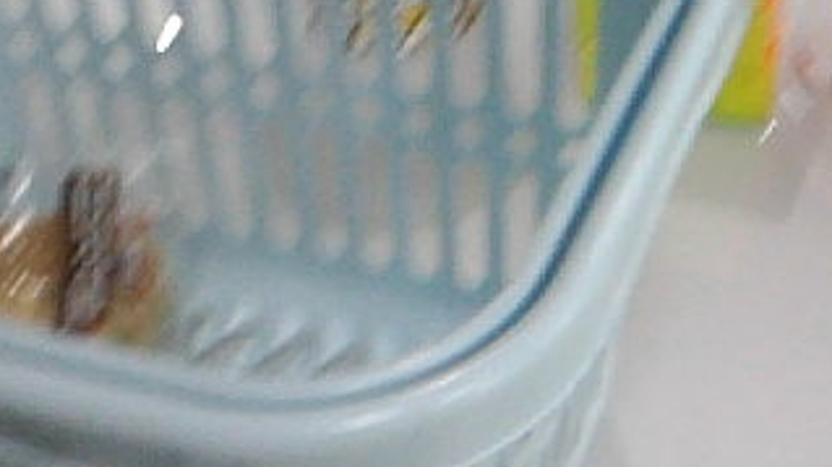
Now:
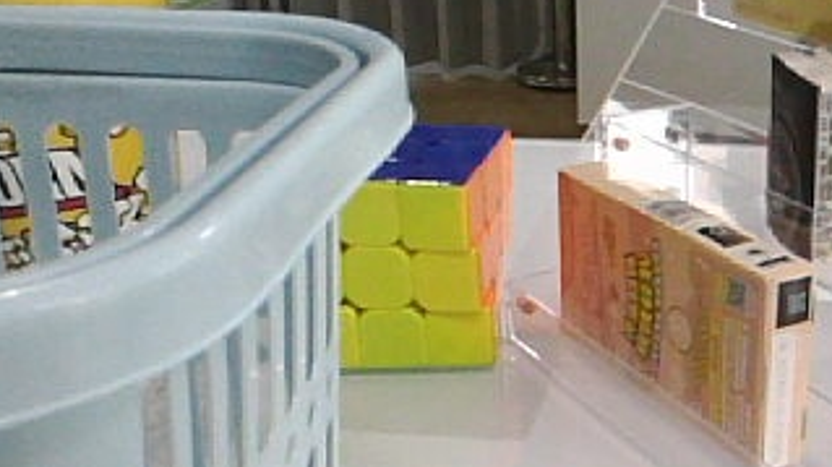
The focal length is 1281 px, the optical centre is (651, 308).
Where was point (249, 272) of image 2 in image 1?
[602, 310]
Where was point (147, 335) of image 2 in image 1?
[525, 402]
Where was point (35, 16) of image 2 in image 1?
out of view
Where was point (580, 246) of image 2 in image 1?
out of view
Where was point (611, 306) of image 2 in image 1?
out of view
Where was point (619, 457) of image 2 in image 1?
out of view
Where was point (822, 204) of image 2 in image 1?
out of view
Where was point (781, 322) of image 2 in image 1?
out of view
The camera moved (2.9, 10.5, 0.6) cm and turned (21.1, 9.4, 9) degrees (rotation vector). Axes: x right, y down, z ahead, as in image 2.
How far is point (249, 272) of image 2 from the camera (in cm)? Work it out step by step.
In image 1: (602, 310)
Lens distortion: small
Corrected for the turn = (602, 310) rotated by (-21.1, -9.4, -9) degrees = (416, 836)
Disparity in y = 836 − 272 = 564 px
Pixels from centre = 836 − 308 = 528 px
Depth = (focal length × move down − pixels from centre × move ahead) / disparity = (1281 × 10.5 − 528 × 0.6) / 564 = (13450.5 − 316.8) / 564 = 13133.7 / 564 = 23.3 cm
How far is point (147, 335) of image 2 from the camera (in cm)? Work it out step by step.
In image 1: (525, 402)
Lens distortion: small
Corrected for the turn = (525, 402) rotated by (-21.1, -9.4, -9) degrees = (340, 965)
Disparity in y = 965 − 335 = 630 px
Pixels from centre = 965 − 308 = 657 px
Depth = (focal length × move down − pixels from centre × move ahead) / disparity = (1281 × 10.5 − 657 × 0.6) / 630 = (13450.5 − 394.2) / 630 = 13056.3 / 630 = 20.7 cm
